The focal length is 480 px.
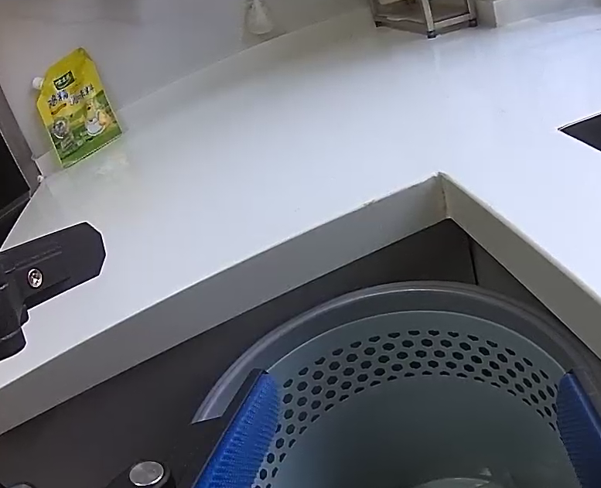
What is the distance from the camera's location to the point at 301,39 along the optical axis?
2.582 feet

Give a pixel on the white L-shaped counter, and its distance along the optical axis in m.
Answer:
(384,111), 0.420 m

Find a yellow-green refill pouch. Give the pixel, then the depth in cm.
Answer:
(77, 109), 74.0 cm

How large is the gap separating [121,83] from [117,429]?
2.027 ft

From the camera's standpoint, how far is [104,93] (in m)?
0.74

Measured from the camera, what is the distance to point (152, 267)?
336 millimetres

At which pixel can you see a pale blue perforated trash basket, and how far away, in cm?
(415, 382), 36.0 cm

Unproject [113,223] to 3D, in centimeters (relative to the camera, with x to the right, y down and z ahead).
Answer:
(-18.6, -2.2, 44.4)

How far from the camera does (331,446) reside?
381 mm

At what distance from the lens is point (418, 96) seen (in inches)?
16.79

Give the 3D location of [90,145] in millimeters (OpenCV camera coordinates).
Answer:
(-371, -168, 759)

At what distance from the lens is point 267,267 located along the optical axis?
0.30 meters

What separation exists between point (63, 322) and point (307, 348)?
0.623ft

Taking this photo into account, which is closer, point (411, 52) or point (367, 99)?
point (367, 99)

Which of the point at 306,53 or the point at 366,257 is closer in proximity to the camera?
the point at 366,257

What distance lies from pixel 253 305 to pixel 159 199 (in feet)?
0.60

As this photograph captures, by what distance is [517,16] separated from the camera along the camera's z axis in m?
0.57

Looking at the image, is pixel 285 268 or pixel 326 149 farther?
pixel 326 149

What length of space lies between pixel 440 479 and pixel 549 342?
0.788ft

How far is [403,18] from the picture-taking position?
675 millimetres
